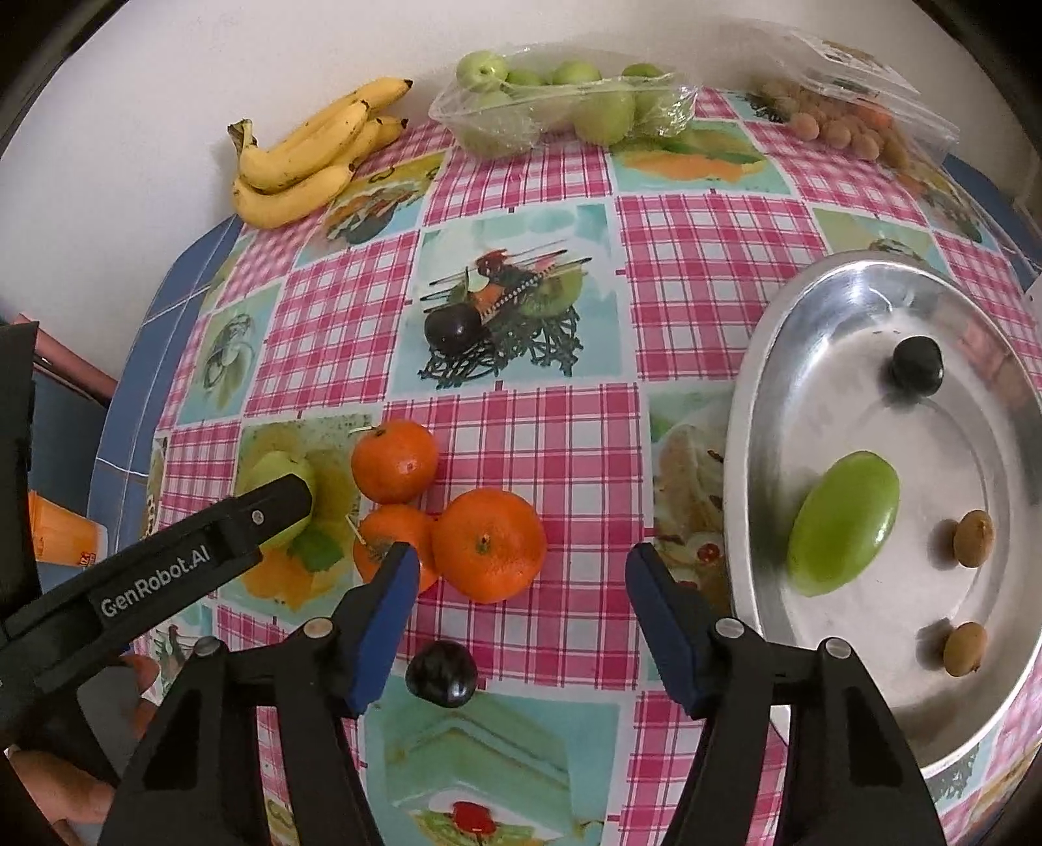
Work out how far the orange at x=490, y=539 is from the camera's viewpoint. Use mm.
122
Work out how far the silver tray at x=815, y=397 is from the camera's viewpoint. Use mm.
134
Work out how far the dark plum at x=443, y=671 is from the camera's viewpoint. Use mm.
126
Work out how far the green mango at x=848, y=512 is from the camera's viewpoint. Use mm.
95
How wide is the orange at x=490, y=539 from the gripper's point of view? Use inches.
1.5
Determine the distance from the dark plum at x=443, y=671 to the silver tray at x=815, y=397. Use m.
0.183
